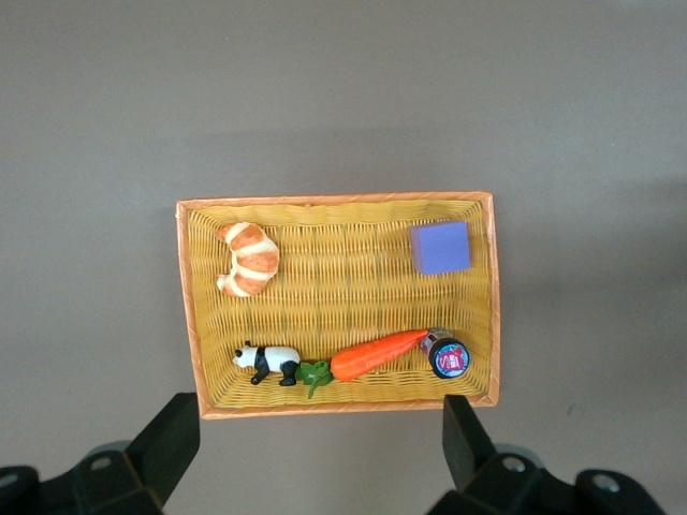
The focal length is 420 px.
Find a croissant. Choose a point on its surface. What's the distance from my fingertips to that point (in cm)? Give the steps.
Where the fingertips would meet: pixel (320, 419), depth ≈ 16.4 cm
Croissant: pixel (253, 251), depth ≈ 52.9 cm
Ahead = object depth − fingertip depth = 52.9 − 16.4 = 36.5 cm
Right of the fingertips ≈ -10.8 cm
Down from the fingertips ≈ -7.6 cm
Total distance = √(ahead² + right² + down²) = √(36.5² + (-10.8)² + (-7.6)²) = 38.8 cm
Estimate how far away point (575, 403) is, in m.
0.62
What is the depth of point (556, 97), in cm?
57.3
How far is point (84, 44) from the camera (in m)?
0.54
